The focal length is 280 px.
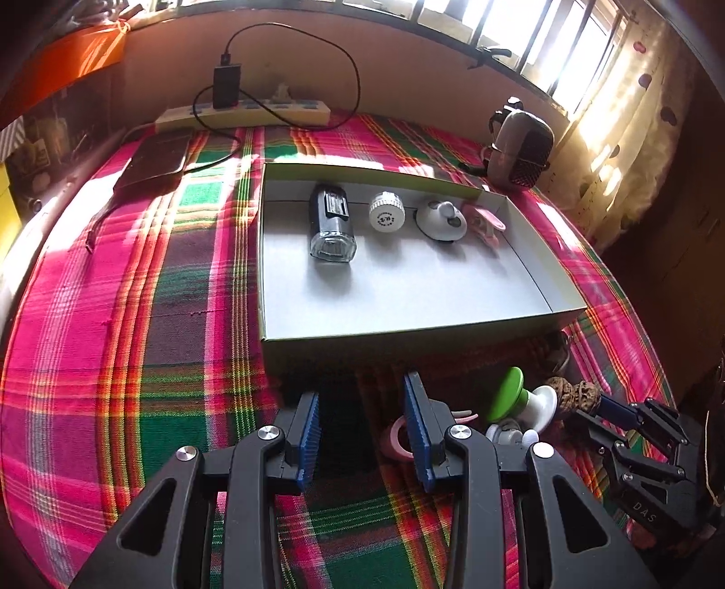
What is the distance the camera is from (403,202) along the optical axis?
0.233m

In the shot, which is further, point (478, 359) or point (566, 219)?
point (566, 219)

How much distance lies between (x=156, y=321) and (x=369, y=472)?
5.45 inches

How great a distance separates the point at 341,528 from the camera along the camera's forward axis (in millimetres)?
94

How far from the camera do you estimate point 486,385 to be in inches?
6.10

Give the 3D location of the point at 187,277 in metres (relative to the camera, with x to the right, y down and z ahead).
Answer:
(-0.107, -0.019, 0.146)

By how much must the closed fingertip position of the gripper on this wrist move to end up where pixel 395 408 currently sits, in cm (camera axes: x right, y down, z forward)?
(1.7, 1.6, 0.4)

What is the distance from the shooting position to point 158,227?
0.163 metres

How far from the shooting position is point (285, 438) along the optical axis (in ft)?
0.253

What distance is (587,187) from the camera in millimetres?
556

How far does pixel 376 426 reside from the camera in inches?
5.00

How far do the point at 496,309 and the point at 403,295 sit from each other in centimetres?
7.8

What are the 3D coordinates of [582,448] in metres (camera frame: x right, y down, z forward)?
(0.165, 0.105, 0.140)

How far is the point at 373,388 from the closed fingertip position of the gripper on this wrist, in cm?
1.1

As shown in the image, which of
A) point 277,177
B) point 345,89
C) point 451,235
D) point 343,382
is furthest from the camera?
point 345,89

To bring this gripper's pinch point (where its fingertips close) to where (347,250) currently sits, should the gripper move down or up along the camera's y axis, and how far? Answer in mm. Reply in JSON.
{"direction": "up", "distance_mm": 71}

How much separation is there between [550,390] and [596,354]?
148mm

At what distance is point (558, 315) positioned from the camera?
6.36 inches

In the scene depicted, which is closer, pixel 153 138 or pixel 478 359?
pixel 478 359

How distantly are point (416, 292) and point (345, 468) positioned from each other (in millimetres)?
118

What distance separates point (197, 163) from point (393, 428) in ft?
0.968

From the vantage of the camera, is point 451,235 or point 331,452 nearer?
point 331,452

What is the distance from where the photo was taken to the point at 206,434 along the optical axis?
4.08 inches

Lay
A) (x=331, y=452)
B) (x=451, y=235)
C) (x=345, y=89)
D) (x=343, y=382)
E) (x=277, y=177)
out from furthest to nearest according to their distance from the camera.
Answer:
1. (x=345, y=89)
2. (x=451, y=235)
3. (x=277, y=177)
4. (x=343, y=382)
5. (x=331, y=452)

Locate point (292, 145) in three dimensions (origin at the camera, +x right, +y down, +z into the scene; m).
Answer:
(-0.081, -0.189, 0.278)

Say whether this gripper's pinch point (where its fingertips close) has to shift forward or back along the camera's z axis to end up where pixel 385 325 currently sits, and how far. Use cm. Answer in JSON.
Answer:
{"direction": "forward", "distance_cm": 3.2}

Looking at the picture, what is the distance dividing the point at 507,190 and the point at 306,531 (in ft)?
1.548
